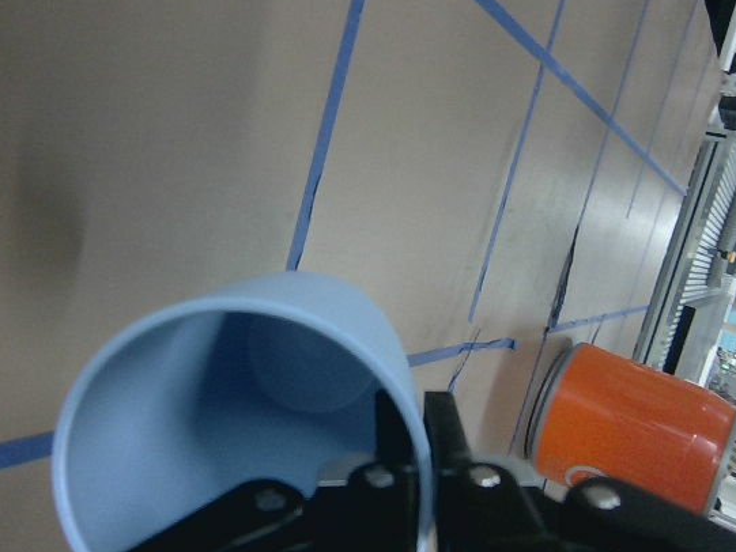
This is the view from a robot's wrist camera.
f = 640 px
What distance is the spot at <557, 520> from the camera at? No need to be exact. Answer: About 0.11 meters
What distance is the spot at <53, 260> from the camera at? No need to be exact. Answer: About 0.21 meters
What distance is the spot at <317, 335> from the camera at? No need to be exact. Answer: About 0.23 meters
What distance is the spot at <161, 362> from the camera at? No need to be exact. Answer: About 0.18 meters
What distance is the spot at <430, 112> from the camera at? No need to be exact. Answer: About 0.33 meters
What distance is the spot at <425, 465> from the camera at? No need to be exact. Answer: About 0.12 meters
